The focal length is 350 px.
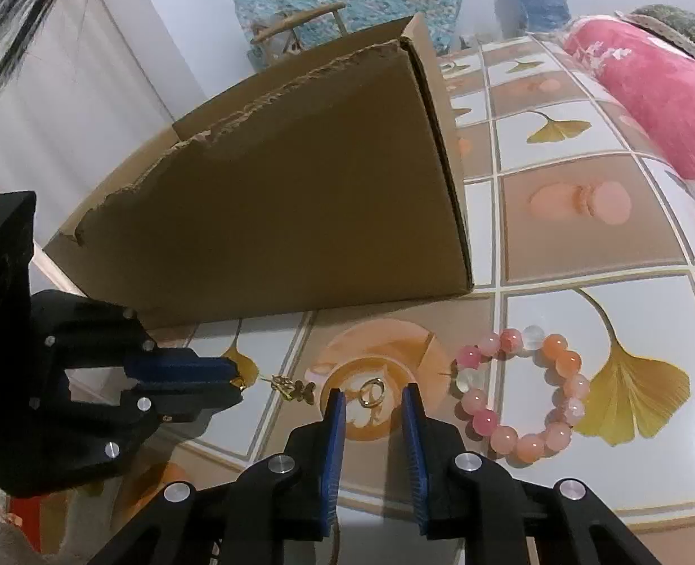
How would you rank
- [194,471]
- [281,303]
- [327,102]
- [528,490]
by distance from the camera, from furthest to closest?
[281,303] → [194,471] → [327,102] → [528,490]

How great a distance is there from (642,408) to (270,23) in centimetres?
190.7

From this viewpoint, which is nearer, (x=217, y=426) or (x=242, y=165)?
(x=242, y=165)

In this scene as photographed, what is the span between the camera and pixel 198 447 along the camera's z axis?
152 mm

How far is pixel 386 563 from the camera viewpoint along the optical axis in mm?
87

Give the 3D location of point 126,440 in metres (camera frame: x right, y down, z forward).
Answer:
(-0.097, 0.065, 0.115)

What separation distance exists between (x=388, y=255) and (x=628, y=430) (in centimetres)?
11.6

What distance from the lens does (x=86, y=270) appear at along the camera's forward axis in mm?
199

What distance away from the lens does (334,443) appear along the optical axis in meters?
0.089

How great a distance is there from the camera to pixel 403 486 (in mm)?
105

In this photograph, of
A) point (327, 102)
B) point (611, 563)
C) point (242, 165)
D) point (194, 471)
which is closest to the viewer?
point (611, 563)

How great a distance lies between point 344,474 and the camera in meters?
0.117

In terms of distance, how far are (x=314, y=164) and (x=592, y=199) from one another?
0.469 feet

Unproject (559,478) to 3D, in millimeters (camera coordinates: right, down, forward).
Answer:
(67, 61, 82)

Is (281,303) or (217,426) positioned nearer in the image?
(217,426)

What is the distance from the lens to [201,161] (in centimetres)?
12.2

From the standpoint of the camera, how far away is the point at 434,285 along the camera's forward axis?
0.154 metres

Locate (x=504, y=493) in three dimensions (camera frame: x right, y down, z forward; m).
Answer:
(0.034, 0.045, 0.059)

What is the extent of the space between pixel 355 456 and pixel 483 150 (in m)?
0.222

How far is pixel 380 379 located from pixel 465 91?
0.349m

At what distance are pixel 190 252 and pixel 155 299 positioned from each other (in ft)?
0.236

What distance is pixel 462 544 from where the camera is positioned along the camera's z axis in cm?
8.3

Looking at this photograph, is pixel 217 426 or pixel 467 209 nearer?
pixel 217 426
